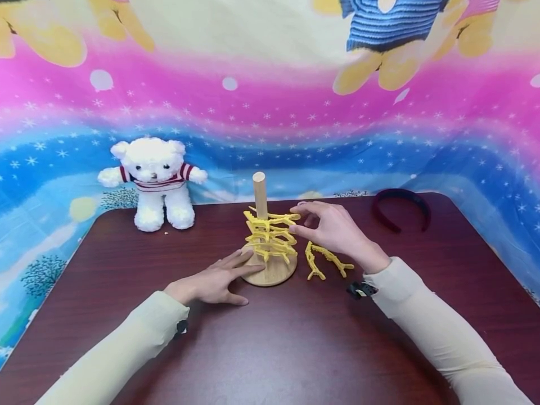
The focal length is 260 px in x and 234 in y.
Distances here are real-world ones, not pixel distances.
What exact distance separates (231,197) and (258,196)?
330mm

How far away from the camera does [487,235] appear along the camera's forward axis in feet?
2.08

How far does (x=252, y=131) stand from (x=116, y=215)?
1.565ft

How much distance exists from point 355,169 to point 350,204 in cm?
12.4

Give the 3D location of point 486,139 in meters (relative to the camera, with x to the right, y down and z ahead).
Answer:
(0.522, -0.171, 0.609)

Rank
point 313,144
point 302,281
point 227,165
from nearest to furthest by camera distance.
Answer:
point 302,281 → point 313,144 → point 227,165

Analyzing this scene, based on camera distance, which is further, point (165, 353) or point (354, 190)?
point (354, 190)

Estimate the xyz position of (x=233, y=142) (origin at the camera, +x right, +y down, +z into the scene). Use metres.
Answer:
(-0.084, -0.154, 0.621)

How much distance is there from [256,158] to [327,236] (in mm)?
338

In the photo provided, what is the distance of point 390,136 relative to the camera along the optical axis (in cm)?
65.4

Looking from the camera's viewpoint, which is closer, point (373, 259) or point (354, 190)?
point (373, 259)

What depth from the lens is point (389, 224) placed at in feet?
2.23

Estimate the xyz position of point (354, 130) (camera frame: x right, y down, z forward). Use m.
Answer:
(0.196, -0.187, 0.607)

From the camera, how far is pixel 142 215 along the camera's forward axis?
0.67 metres

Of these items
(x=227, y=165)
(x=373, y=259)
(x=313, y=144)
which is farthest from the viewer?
(x=227, y=165)

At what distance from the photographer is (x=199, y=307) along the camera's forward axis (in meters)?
0.55

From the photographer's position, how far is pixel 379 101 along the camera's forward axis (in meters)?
0.54

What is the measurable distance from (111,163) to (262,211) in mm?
425

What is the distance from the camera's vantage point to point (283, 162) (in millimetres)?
702

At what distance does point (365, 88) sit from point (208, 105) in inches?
12.18

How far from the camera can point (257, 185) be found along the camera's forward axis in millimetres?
423

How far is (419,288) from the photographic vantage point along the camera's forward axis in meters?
0.37
